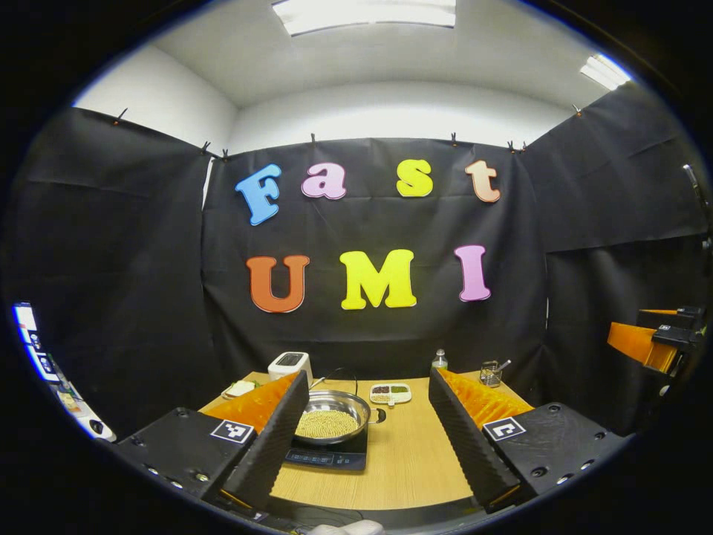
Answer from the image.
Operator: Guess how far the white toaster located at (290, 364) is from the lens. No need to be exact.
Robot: I'd say 78 cm.
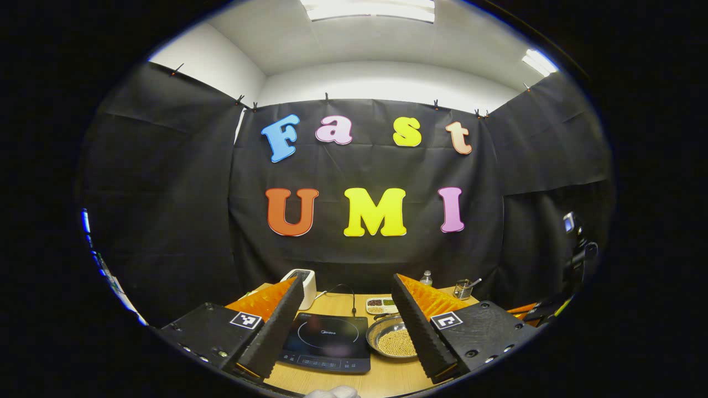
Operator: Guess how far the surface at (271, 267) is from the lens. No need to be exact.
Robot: I'd say 90 cm.
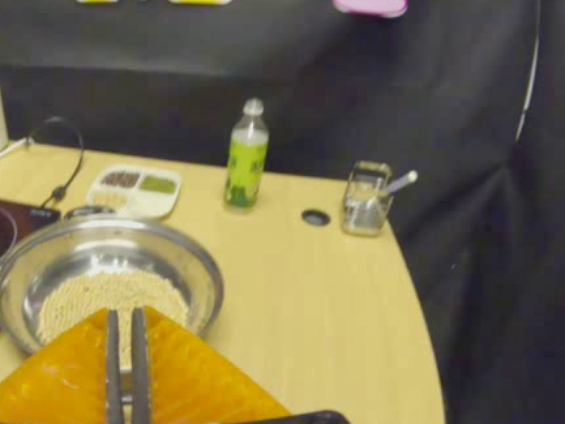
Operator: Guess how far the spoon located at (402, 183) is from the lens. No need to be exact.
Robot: I'd say 70 cm.
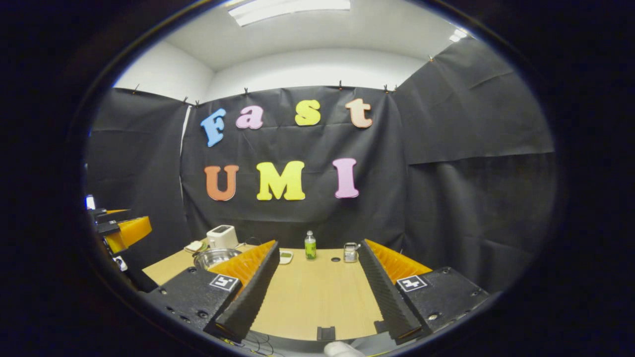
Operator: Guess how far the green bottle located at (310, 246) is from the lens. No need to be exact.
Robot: I'd say 80 cm.
